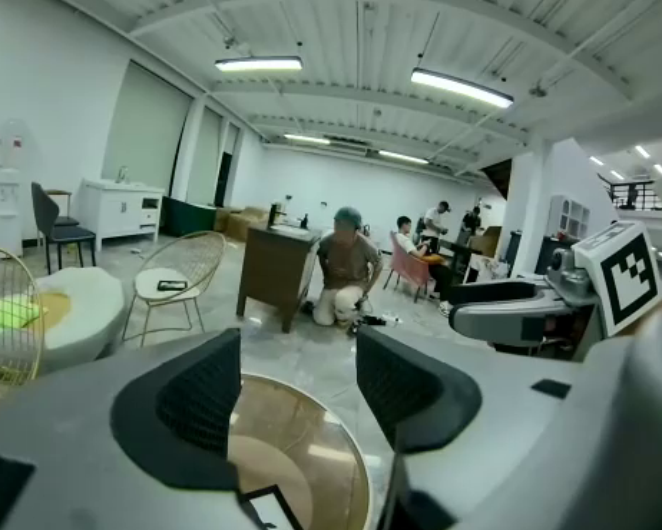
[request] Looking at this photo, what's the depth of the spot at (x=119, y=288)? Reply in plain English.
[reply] The spot at (x=119, y=288) appears at a camera distance of 89.7cm.
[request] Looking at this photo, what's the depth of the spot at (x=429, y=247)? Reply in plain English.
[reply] The spot at (x=429, y=247) appears at a camera distance of 303.5cm.
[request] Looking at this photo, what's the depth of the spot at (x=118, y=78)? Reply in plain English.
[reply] The spot at (x=118, y=78) appears at a camera distance of 122.6cm.
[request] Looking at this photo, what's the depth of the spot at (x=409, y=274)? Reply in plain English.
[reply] The spot at (x=409, y=274) appears at a camera distance of 299.3cm.
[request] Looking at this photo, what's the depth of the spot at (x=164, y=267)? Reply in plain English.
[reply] The spot at (x=164, y=267) appears at a camera distance of 194.2cm.
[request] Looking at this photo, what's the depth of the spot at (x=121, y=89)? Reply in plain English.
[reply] The spot at (x=121, y=89) appears at a camera distance of 139.1cm.
